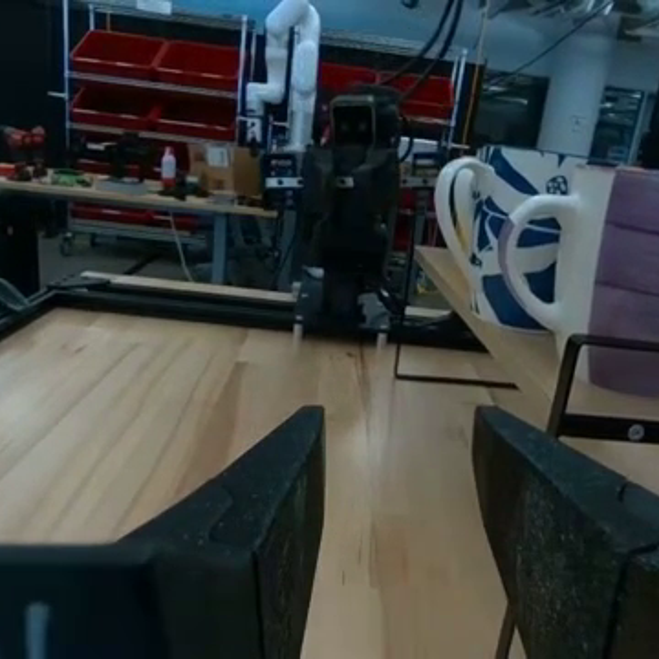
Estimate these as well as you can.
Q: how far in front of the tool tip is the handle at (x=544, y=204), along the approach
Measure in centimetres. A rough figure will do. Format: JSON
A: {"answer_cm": 19}
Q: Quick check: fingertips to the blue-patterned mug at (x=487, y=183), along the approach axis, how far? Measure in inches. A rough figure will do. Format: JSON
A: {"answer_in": 11}
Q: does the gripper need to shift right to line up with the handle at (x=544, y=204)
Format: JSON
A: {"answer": true}
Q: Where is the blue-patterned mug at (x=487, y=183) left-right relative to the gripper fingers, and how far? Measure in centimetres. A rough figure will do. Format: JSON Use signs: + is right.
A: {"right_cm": 7}
